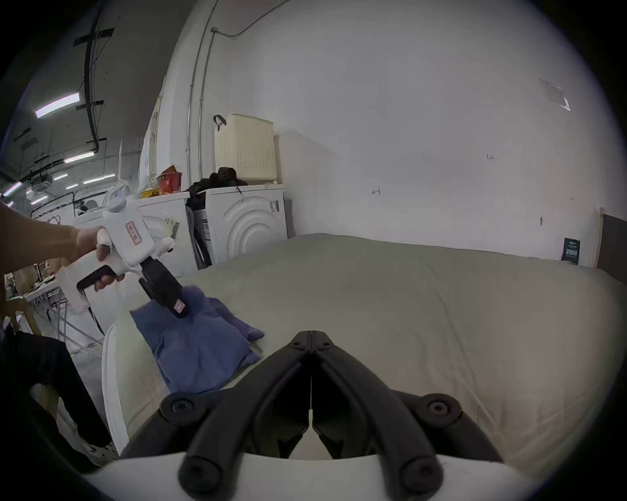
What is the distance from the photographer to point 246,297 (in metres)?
0.456

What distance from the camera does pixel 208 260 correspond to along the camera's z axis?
858 mm

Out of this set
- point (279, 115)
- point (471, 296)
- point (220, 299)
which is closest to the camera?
point (471, 296)

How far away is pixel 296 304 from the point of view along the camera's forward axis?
41.4cm

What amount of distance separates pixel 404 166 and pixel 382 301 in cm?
78.1

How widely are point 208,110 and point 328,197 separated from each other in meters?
1.577

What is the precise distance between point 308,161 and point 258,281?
0.939 m

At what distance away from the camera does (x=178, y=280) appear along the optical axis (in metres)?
0.562

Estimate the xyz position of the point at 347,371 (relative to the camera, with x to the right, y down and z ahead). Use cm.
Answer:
(1.4, 5.0, 6.5)

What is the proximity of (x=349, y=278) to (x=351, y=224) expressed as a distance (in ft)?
2.078

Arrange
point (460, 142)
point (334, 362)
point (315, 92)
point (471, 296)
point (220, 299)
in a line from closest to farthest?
1. point (334, 362)
2. point (471, 296)
3. point (220, 299)
4. point (460, 142)
5. point (315, 92)

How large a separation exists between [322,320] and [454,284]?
379mm

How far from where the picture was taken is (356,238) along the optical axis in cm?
102.8

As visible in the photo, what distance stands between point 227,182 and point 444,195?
1.123 m

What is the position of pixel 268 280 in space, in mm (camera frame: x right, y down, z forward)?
(-136, 90, 551)

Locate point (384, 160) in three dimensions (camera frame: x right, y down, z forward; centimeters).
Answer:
(38.6, -49.0, 88.6)

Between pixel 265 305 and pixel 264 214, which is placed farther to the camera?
pixel 264 214

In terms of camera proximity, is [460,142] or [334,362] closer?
[334,362]

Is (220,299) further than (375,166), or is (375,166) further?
(375,166)

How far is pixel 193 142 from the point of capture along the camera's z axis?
1297mm

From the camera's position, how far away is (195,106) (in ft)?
3.910

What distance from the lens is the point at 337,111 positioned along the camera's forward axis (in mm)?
940

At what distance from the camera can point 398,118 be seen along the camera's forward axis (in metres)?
0.762
